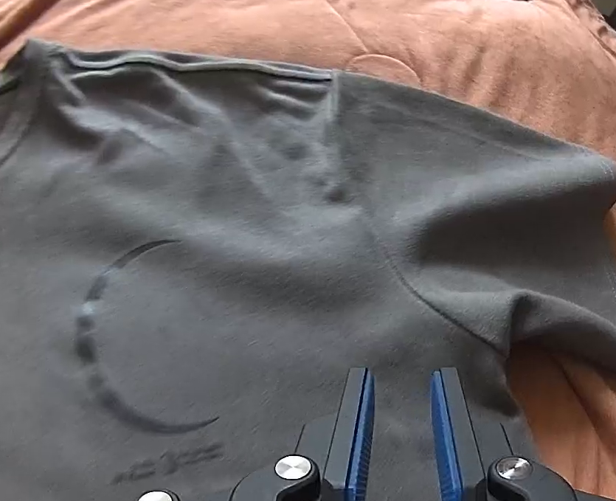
Q1. Find the distance between the surface at (261, 22) and the camera. Reply in plain English.
A1. The surface at (261, 22) appears at a camera distance of 30.5 cm.

Q2. Find the distance between the surface at (580, 363) and the camera. Reply in plain English.
A2. From the viewpoint of this photo, the surface at (580, 363) is 19.1 cm away.

Q3. Relative to the camera, is the surface at (352, 126) farther off than the surface at (338, 389)?
A3. yes

Q4. What is the depth value of the surface at (223, 267)? Reply in plain English.
A4. Looking through the camera, the surface at (223, 267) is about 20.0 cm away.

Q5. what depth is the surface at (161, 280) at
Reply in plain English.
A5. The distance between the lens and the surface at (161, 280) is 19.3 cm.

Q6. Tell me how far it is between the surface at (261, 22) and the surface at (350, 342). Reply in plain English.
A6. The segment joining the surface at (261, 22) and the surface at (350, 342) has a length of 24.2 cm.

Q7. How much distance separates the camera from the surface at (350, 342)? Reply in plain English.
A7. Relative to the camera, the surface at (350, 342) sits at a depth of 18.7 cm.

